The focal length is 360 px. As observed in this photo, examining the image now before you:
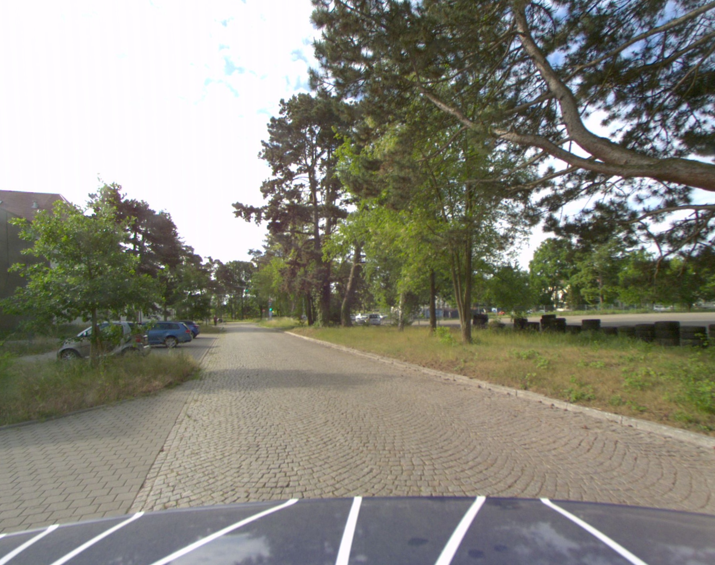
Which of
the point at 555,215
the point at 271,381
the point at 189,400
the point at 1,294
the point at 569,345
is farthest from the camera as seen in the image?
the point at 1,294

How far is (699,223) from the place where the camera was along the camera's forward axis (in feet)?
27.6

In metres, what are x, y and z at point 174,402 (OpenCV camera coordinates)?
(-3.85, 2.52, 7.45)

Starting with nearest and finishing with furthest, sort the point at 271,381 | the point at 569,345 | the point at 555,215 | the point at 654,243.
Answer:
the point at 271,381, the point at 654,243, the point at 555,215, the point at 569,345

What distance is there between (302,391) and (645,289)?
34.4ft

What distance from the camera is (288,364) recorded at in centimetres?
1232

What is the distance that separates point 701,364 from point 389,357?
8.07 m

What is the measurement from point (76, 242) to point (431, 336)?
1308 cm

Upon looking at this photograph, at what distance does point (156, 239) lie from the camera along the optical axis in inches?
1759

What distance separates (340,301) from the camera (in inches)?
1485

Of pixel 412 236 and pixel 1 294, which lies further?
pixel 1 294

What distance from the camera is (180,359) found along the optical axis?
10.5 meters

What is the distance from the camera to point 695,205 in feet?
31.3

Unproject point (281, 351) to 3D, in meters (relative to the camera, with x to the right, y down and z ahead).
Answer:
(-3.65, 3.31, 17.10)

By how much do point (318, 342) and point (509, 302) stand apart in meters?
10.9

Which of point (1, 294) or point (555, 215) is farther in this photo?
point (1, 294)

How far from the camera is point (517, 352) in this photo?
1124 centimetres

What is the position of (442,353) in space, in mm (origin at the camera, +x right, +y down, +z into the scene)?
(2659, 2266, 11311)

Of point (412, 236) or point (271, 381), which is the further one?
point (412, 236)

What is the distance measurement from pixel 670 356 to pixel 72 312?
15.9m

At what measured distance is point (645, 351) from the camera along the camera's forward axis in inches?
427

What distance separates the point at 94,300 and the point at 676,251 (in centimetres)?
1473

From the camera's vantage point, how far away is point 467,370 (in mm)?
9069
